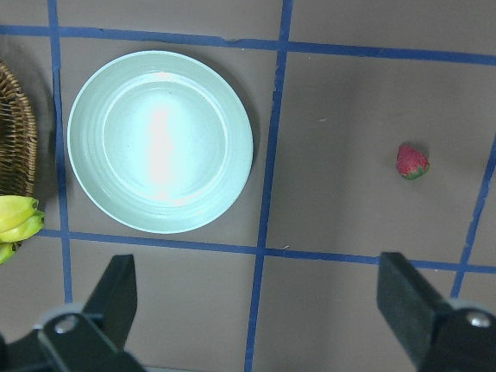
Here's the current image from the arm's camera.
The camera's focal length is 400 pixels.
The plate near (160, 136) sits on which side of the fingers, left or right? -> Left.
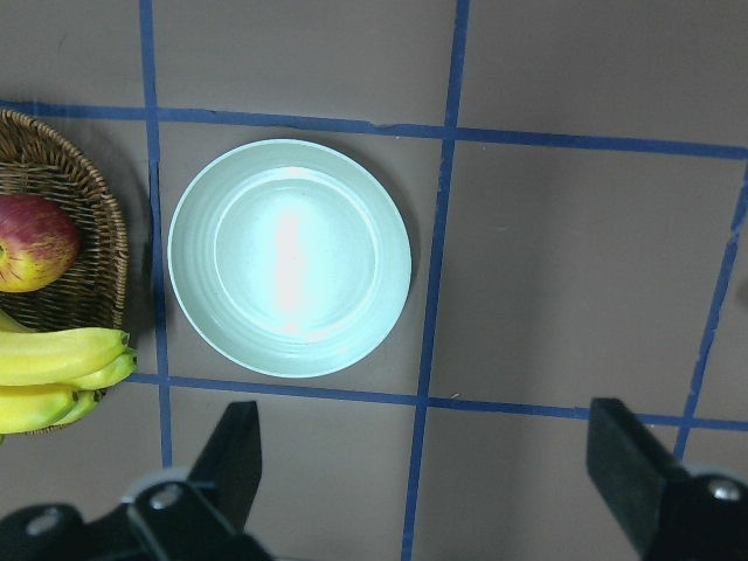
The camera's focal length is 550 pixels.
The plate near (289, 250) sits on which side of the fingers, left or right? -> Left.
